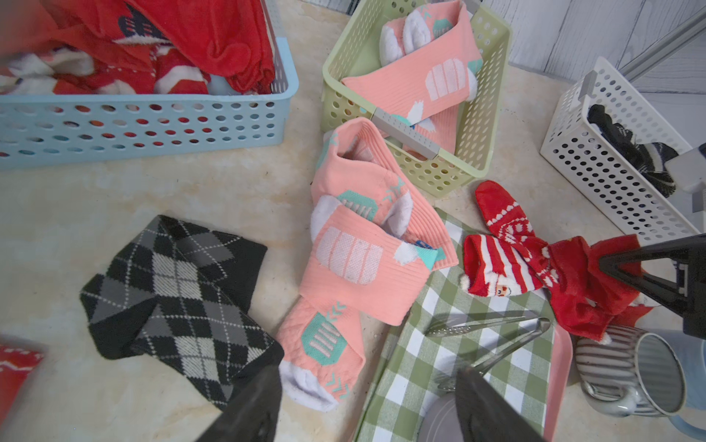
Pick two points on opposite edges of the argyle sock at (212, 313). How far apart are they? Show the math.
Physical size ≈ 14.5 cm
Edge pixels: (108, 267), (273, 341)
Size in the image = sqrt((273 - 108)^2 + (341 - 267)^2) = 181 px
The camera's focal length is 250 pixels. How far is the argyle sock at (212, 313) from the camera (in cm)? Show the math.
Distance from the camera = focal length * physical size / size in the image = 250 * 14.5 / 181 = 20.0 cm
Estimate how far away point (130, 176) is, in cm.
23.9
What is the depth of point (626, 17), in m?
0.483
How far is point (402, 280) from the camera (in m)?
0.242
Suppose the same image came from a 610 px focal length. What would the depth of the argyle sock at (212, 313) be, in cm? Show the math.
Distance from the camera = focal length * physical size / size in the image = 610 * 14.5 / 181 = 48.9 cm
